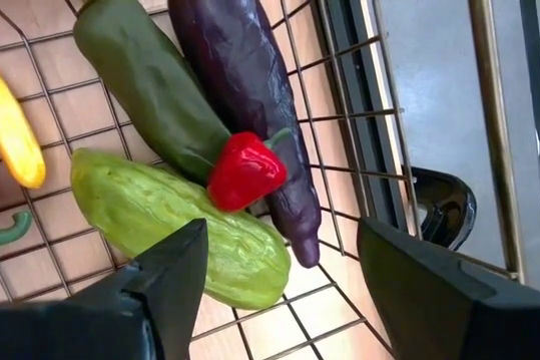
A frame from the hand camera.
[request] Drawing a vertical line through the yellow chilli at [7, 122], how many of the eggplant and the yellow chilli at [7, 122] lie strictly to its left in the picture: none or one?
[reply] none
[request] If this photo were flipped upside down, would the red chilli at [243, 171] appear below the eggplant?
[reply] no
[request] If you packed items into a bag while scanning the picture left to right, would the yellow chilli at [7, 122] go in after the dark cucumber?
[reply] no
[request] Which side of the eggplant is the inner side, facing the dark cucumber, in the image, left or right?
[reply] left
